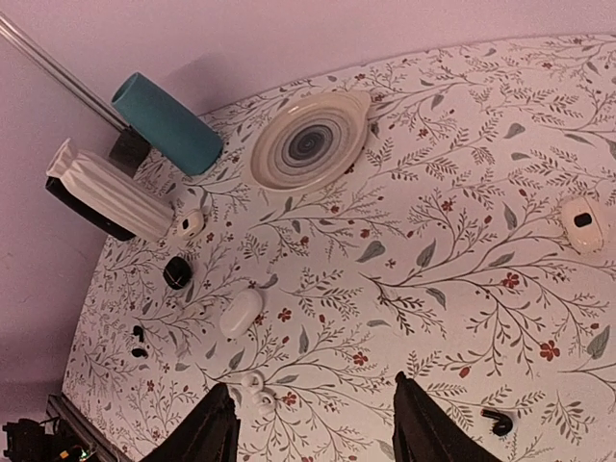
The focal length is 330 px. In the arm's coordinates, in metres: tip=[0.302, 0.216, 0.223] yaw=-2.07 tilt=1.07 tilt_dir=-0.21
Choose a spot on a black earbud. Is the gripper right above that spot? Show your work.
Black earbud: pixel (503, 425)
Spot straight below the gripper: (427, 397)
Gap right in the picture ≈ 0.064 m
Gap up in the picture ≈ -0.038 m
Picture right, in the arm's axes = (cos(yaw), sin(yaw)) = (cos(-2.07), sin(-2.07)) = (-0.479, -0.878)
Picture up, in the arm's axes = (-sin(yaw), cos(yaw)) = (0.878, -0.479)
Move = gap right · picture right + gap up · picture up = 0.064 · (-0.479, -0.878) + (-0.038) · (0.878, -0.479) = (-0.064, -0.038) m
Goal = tip + move = (0.302, 0.216) + (-0.064, -0.038) = (0.238, 0.178) m
Distance to move = √((-0.064)² + (-0.038)²) = 0.074 m
Lined up (within 0.02 m)? 0.074 ≥ 0.02, so no
